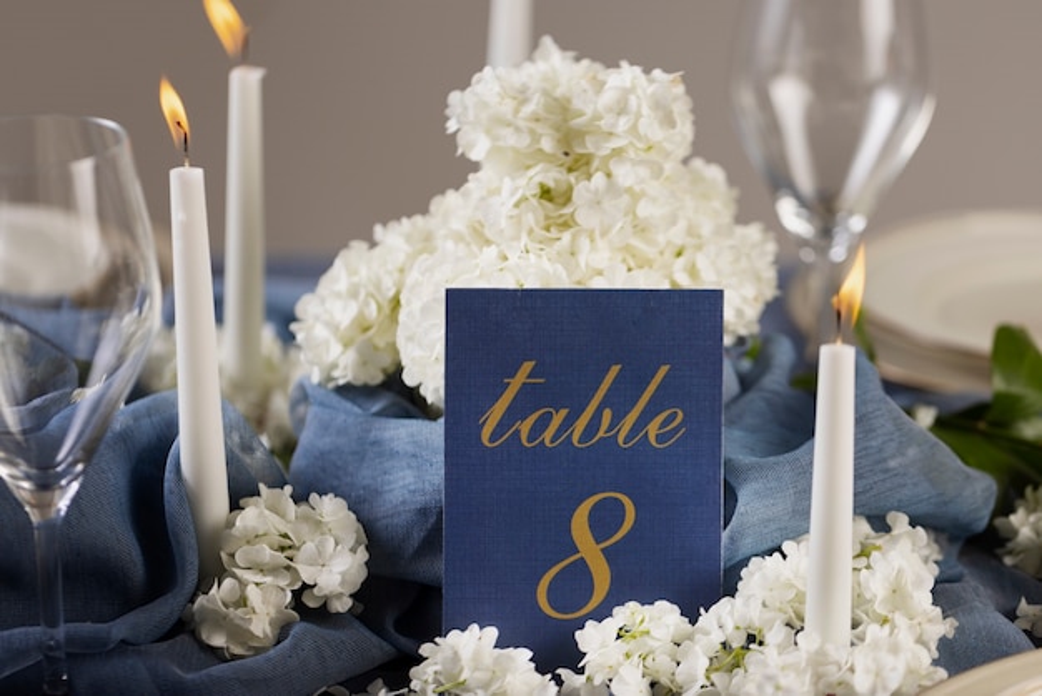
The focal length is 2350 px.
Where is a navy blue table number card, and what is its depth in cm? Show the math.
Position in the image: (580, 458)
Opposite edges: (546, 671), (606, 292)
Apparent size = sqrt((606 - 546)**2 + (671 - 292)**2) = 384 px
Real size ~ 17.8 cm
Distance from the camera = focal length * real size / apparent size = 2350 * 17.8 / 384 = 108.9 cm
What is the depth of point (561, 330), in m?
1.083
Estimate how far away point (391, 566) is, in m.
1.153
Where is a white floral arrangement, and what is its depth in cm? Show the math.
Position in the image: (541, 218)
Opposite edges: (292, 325), (714, 165)
Apparent size = sqrt((714 - 292)**2 + (325 - 165)**2) = 451 px
Real size ~ 22.7 cm
Distance from the camera = focal length * real size / apparent size = 2350 * 22.7 / 451 = 118.3 cm
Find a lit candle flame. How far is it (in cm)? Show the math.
Position in the image: (851, 292)
Opposite edges: (838, 327), (863, 245)
Apparent size = sqrt((863 - 838)**2 + (327 - 245)**2) = 86 px
Real size ~ 3.7 cm
Distance from the camera = focal length * real size / apparent size = 2350 * 3.7 / 86 = 101.1 cm
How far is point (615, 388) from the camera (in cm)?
108.7
